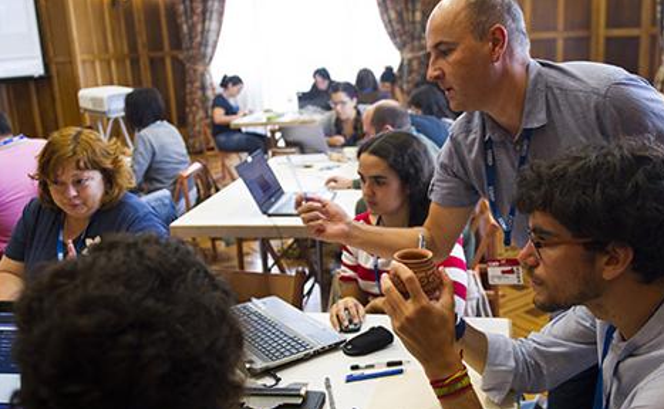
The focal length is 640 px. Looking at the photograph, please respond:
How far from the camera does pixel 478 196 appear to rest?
6.36ft

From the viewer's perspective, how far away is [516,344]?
4.69 ft

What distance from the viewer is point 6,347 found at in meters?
1.29

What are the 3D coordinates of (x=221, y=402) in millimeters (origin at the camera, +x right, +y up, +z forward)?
(-124, -222, 714)

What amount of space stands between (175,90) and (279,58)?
171 centimetres

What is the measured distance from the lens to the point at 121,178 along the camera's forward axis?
7.47 feet

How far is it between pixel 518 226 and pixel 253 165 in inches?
70.6

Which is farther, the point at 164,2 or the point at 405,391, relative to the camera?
the point at 164,2

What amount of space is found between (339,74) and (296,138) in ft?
10.8

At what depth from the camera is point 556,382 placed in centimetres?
144

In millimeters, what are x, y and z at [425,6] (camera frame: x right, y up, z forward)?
(1155, 2439, 7804)

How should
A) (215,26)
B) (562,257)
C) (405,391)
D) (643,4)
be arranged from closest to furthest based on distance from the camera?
(562,257) < (405,391) < (643,4) < (215,26)

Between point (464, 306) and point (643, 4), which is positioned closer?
point (464, 306)

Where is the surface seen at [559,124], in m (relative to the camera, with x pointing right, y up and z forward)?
(0.60, 0.21, 1.66)

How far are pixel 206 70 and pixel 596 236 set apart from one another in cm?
809

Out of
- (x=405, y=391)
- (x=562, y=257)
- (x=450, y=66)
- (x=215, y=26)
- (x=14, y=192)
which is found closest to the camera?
(x=562, y=257)

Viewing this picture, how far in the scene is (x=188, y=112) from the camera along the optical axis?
8.92 m

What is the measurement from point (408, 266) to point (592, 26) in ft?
23.2

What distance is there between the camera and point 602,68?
1.67 metres

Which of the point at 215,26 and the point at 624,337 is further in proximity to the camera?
the point at 215,26

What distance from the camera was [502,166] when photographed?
179 cm

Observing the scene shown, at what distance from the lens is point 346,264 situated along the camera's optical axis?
2.29 metres

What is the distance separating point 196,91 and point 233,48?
2.53 feet
